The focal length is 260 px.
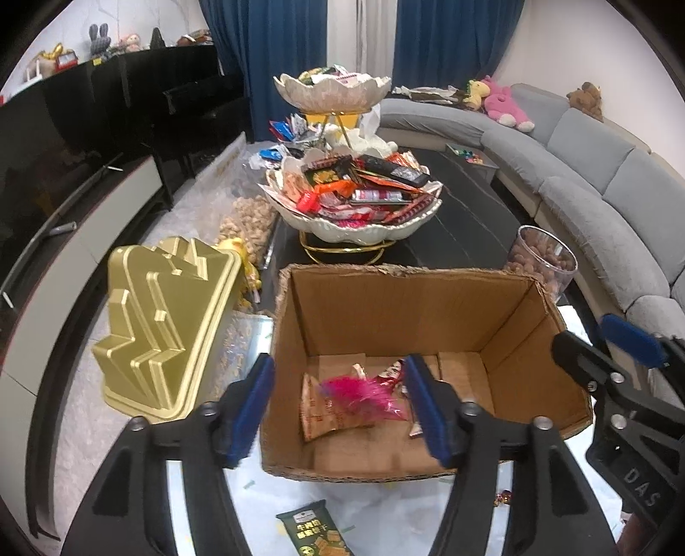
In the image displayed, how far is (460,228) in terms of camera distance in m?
0.497

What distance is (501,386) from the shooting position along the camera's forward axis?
0.245m

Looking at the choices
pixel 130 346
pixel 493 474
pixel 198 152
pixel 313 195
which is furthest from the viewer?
pixel 198 152

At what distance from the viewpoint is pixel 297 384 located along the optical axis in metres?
0.223

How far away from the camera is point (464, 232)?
0.488 m

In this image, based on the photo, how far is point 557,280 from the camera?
23.4cm

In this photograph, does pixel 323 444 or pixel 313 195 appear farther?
pixel 313 195

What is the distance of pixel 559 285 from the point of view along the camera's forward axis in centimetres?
23.9

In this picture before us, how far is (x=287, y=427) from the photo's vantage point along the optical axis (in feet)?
0.562

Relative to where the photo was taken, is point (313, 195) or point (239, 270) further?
point (313, 195)

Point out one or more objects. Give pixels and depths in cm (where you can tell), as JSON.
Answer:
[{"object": "orange-printed packet", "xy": [329, 415], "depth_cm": 22.8}, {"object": "pink foil snack", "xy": [359, 391]}, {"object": "gold stepped tray", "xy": [162, 324], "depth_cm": 17.9}, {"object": "two-tier white bowl stand", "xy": [355, 223]}, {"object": "green biscuit packet", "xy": [317, 530]}, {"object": "open cardboard box", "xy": [385, 299], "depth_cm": 22.0}]

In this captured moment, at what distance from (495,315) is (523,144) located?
5.137 feet

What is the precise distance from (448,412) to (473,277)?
0.508 ft

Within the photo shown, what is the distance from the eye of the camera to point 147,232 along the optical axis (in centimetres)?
118.0

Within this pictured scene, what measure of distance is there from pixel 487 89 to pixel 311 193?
93.37 inches

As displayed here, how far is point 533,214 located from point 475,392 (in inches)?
47.61

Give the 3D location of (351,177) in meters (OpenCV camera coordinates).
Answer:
(0.019, -0.185, 0.401)

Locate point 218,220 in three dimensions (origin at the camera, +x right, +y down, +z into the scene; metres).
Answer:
(-0.175, -0.101, 0.345)
